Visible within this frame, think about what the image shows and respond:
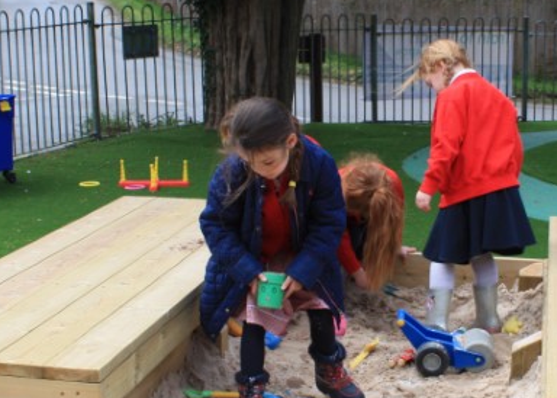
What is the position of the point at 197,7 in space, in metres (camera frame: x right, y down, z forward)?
(-0.91, -2.18, 14.10)

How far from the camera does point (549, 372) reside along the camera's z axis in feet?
12.6

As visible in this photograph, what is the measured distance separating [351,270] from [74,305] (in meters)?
1.42

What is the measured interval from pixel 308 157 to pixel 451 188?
119 cm

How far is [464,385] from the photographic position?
17.2ft

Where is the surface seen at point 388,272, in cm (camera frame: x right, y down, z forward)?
(56, 38, 625)

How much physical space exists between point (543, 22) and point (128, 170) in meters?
17.1

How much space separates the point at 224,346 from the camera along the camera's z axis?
5.61 metres

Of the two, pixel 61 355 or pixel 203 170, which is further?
pixel 203 170

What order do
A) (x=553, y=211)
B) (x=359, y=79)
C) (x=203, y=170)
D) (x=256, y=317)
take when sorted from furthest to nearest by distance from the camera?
(x=359, y=79)
(x=203, y=170)
(x=553, y=211)
(x=256, y=317)

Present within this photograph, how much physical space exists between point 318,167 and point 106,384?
1.22 meters

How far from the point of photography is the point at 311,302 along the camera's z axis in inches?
190

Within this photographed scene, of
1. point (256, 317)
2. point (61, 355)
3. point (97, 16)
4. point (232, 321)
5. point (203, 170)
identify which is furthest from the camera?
point (97, 16)

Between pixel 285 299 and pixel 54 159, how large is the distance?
8.15 metres

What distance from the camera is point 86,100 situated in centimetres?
1949

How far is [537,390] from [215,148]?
841 centimetres

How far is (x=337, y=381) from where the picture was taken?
4936mm

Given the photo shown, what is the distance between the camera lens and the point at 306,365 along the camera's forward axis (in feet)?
18.3

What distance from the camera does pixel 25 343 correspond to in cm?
417

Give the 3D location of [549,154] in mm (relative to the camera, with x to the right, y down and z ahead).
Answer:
(2863, -470, 12730)

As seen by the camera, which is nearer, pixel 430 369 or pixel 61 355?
pixel 61 355

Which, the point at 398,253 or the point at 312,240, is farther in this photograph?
the point at 398,253

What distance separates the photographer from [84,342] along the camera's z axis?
419 cm
